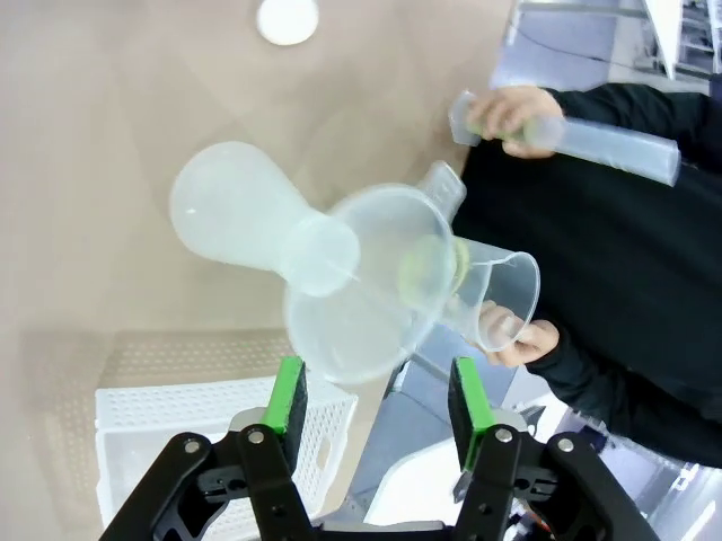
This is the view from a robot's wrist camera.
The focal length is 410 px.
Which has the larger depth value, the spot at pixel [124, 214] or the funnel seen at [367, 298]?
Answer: The spot at pixel [124, 214] is deeper.
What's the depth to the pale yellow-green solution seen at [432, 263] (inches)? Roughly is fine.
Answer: It's about 9in away.
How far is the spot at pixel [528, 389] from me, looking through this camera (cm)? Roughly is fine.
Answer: The depth is 125cm.
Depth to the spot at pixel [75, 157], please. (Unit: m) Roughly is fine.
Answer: About 0.25m from the camera.
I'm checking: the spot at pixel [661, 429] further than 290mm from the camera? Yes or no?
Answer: yes
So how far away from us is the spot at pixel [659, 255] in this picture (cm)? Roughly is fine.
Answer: About 41cm.
